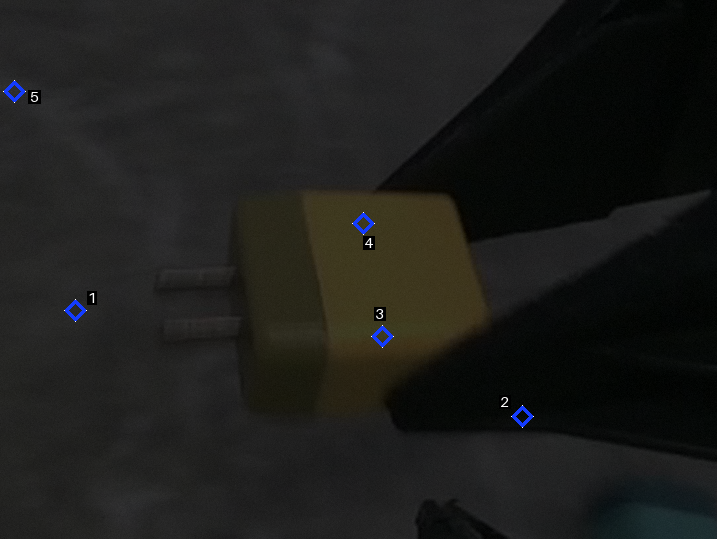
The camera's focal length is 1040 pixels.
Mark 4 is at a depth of 20.7 centimeters.
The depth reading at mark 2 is 19.9 centimeters.
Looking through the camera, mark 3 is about 19.0 centimeters away.
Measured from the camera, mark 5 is 38.0 centimeters away.
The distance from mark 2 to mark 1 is 18.2 centimeters.
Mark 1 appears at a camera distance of 33.2 centimeters.
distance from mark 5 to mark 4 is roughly 22.3 centimeters
